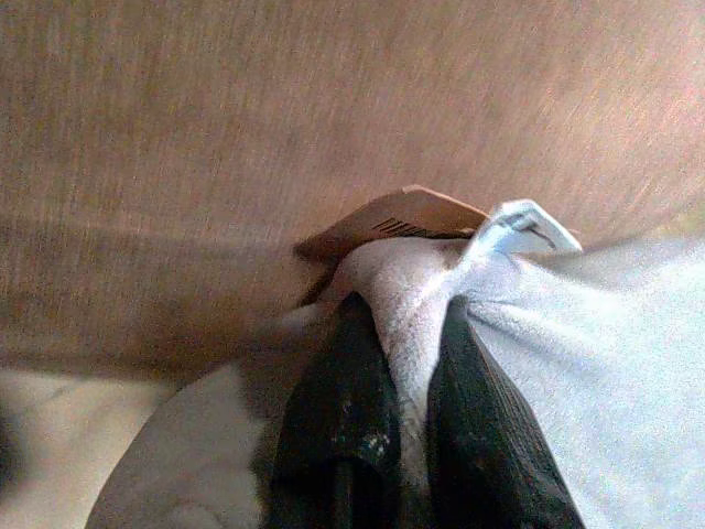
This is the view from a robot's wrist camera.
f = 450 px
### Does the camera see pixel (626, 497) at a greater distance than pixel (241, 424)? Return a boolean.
True

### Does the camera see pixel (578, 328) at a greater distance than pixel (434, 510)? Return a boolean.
True

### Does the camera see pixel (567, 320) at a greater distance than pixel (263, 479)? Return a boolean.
True

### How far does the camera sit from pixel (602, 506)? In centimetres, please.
Estimated at 10.3 centimeters.

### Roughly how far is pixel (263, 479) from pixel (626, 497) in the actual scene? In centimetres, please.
Approximately 8.6 centimeters.

